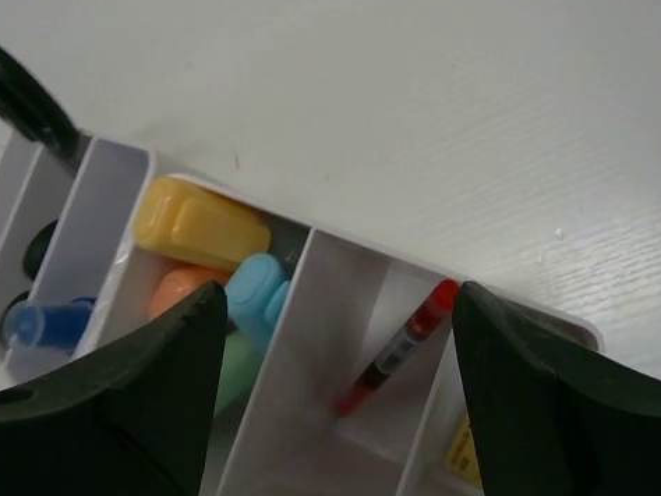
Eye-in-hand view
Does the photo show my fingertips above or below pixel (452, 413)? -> In the photo, the fingertips are above pixel (452, 413).
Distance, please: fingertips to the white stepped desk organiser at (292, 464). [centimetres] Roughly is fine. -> It measures 11 cm.
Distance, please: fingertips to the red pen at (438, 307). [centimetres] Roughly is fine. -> It measures 5 cm.
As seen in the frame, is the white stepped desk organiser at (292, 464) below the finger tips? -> Yes.
